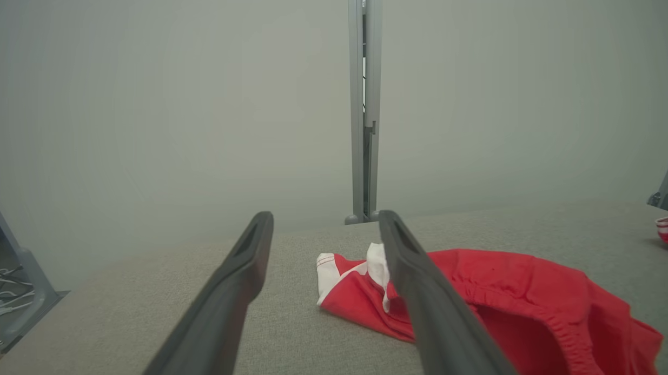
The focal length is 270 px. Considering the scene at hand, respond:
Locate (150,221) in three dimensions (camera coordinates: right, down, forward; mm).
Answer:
(-505, 92, 715)

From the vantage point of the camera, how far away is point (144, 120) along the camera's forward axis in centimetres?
62.4

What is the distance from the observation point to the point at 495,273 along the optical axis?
0.726ft

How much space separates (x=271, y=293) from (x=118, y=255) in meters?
0.70

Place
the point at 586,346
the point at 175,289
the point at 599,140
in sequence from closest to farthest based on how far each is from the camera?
the point at 586,346 → the point at 175,289 → the point at 599,140

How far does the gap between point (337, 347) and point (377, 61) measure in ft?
2.02

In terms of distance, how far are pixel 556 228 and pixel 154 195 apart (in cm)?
87.6

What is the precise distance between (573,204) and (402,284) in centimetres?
63.0

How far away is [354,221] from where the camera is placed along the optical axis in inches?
30.63

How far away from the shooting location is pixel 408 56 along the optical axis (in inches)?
25.48

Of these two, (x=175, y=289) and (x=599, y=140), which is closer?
(x=175, y=289)

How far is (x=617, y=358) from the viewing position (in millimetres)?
168

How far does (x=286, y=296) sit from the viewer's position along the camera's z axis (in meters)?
0.30

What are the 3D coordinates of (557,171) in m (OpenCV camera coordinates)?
(0.678, -0.049, 0.795)

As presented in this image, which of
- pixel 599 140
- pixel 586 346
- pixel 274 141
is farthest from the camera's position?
pixel 599 140

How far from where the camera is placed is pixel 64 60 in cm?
56.0

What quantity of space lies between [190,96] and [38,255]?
677 mm

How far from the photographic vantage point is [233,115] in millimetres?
644

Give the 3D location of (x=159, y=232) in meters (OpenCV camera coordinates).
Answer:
(-0.488, 0.125, 0.730)

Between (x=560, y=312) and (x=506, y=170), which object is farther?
(x=506, y=170)

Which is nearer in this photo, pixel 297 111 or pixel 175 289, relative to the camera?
pixel 175 289

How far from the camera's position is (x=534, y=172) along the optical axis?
31.14 inches

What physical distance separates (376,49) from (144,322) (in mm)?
671
